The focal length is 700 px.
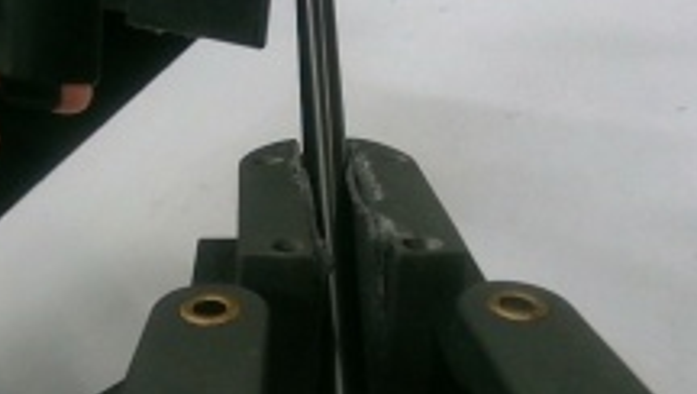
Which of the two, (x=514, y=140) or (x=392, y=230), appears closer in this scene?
(x=392, y=230)

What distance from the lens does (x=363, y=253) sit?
0.300 ft

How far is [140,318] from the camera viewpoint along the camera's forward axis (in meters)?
0.300

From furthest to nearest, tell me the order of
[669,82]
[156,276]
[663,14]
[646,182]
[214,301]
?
[156,276] > [663,14] > [669,82] > [646,182] > [214,301]

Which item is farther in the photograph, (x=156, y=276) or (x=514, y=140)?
(x=156, y=276)

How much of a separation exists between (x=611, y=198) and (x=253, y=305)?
0.590 feet

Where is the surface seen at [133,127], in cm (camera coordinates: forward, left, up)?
(46.2, 14.5, 4.7)

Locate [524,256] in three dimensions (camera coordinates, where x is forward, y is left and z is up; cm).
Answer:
(22.7, -5.4, -1.9)

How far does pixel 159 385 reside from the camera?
0.060 metres

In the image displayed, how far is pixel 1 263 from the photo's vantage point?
0.411 m

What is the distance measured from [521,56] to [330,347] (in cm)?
24.3

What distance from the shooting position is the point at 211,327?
69mm

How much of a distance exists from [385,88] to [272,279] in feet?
0.896

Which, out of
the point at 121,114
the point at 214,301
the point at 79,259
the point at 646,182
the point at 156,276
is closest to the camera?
the point at 214,301

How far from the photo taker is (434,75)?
331 millimetres

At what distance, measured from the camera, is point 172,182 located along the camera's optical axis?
379 mm

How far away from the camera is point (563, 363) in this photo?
6.5 cm

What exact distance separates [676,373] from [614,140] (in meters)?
0.092

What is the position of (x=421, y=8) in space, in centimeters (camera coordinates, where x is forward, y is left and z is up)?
(38.6, -3.8, 10.1)

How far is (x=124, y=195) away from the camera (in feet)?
1.297

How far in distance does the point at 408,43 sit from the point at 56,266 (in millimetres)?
223

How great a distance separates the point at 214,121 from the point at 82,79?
30.1cm

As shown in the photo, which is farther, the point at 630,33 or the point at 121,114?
the point at 121,114
